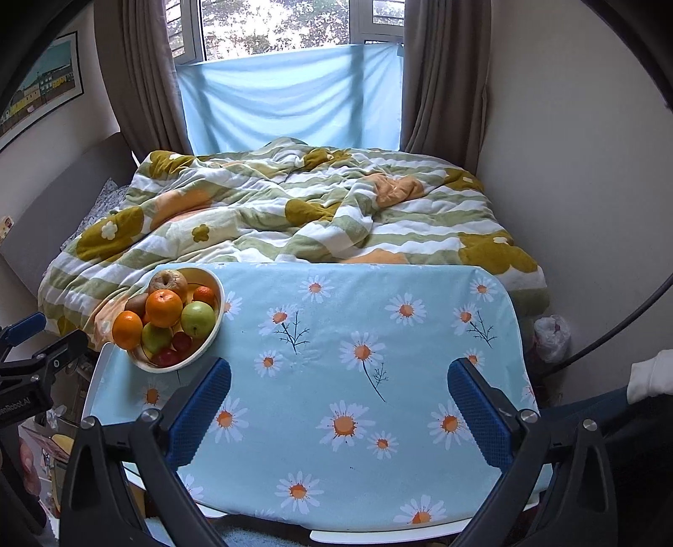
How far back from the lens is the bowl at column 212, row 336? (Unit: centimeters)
Roughly 32.1 centimeters
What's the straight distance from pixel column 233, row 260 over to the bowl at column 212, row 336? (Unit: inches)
Roughly 15.1 inches
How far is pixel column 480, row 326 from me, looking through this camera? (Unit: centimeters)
Roughly 36.0 centimeters
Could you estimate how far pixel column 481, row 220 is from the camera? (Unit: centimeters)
Roughly 75.3 centimeters
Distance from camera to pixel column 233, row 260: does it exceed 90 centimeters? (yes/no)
No
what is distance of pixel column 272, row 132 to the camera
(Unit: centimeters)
Roughly 132.1 centimeters
